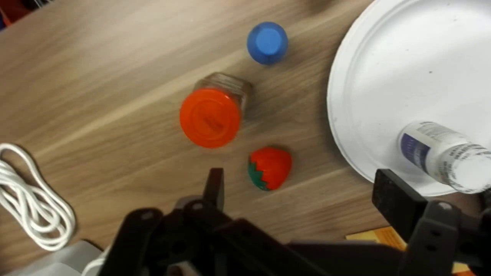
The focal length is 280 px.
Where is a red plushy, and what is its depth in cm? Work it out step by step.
Position in the image: (272, 168)
Endpoints: (247, 168), (291, 168)
Size in pixels = 291 - 247 = 44 px
Real size ≈ 4.5 cm
Distance = focal length · real size / size in pixels = 280 · 4.5 / 44 = 28.6 cm
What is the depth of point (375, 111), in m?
0.296
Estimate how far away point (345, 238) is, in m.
0.347
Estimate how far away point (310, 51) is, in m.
0.283
